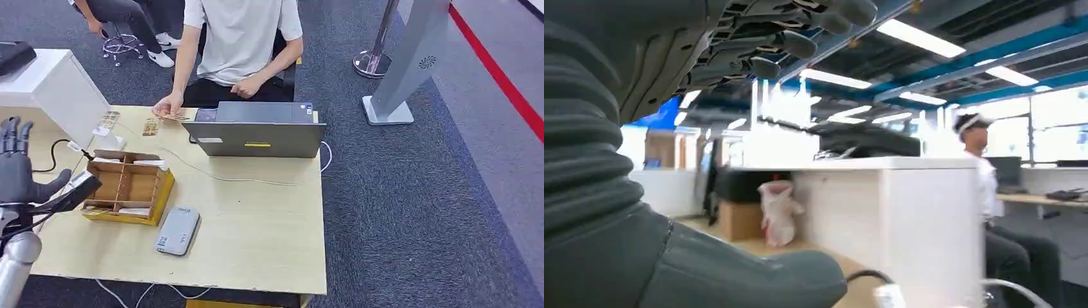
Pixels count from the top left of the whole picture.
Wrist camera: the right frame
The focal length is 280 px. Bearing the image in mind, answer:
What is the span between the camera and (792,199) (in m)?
0.86

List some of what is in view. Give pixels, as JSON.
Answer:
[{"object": "person", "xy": [986, 179]}, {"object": "white cabinet", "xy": [903, 211]}]

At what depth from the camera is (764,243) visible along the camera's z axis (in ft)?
2.87

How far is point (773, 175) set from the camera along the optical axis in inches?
37.28
